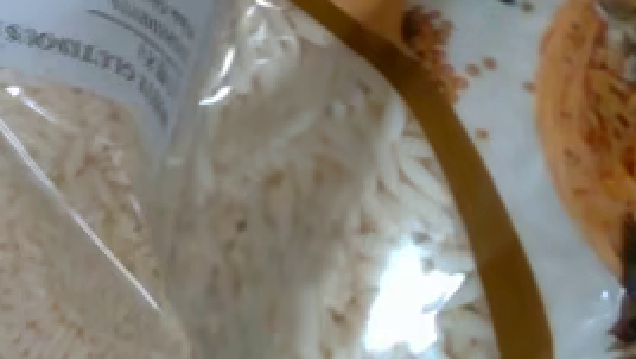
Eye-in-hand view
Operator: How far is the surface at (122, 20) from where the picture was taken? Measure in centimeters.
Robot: 10.7 cm
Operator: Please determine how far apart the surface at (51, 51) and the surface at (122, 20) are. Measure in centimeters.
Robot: 1.1 cm
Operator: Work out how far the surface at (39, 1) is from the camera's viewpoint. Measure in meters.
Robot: 0.109 m
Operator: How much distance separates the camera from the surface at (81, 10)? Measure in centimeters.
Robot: 10.8 cm
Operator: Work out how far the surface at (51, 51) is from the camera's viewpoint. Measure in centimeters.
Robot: 10.8 cm
